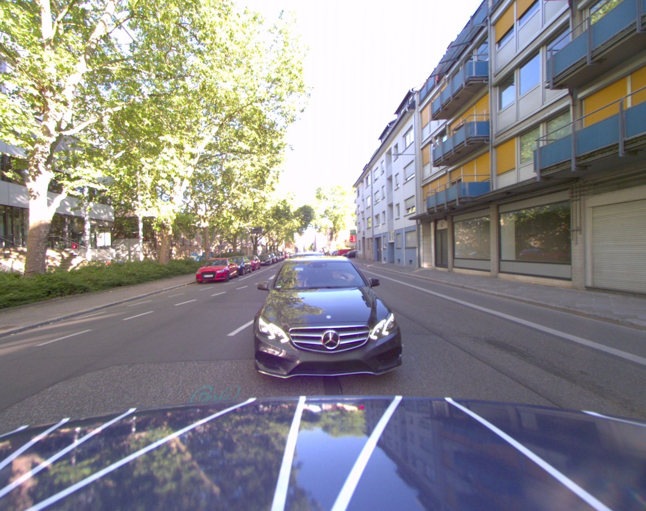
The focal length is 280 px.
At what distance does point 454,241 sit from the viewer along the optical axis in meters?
17.4

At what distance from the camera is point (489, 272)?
14234mm

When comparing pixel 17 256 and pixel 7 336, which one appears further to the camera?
pixel 17 256

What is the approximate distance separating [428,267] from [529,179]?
10393 millimetres

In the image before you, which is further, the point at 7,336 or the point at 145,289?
the point at 145,289

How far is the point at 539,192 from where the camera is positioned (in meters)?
11.0

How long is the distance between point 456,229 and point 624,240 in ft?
29.9

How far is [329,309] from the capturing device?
3.87m

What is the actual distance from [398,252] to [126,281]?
71.5 feet

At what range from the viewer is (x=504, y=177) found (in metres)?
13.0

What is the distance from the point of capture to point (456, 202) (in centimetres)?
1416

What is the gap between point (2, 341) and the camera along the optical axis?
5736 mm

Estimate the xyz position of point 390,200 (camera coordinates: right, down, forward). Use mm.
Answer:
(6797, -5705, 29794)

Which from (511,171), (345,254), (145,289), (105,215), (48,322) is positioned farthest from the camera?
(345,254)

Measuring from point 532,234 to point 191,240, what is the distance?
56.9 metres

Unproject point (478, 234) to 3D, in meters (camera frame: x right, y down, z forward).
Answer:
(9.09, -1.24, 17.49)

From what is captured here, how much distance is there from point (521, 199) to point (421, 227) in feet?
32.8

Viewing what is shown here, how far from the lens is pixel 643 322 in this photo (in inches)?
251

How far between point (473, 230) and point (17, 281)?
69.8ft

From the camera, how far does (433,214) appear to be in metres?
17.2

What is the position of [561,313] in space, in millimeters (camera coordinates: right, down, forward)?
(5900, 1436, 7530)

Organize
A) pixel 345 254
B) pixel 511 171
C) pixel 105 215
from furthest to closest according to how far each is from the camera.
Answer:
1. pixel 345 254
2. pixel 105 215
3. pixel 511 171
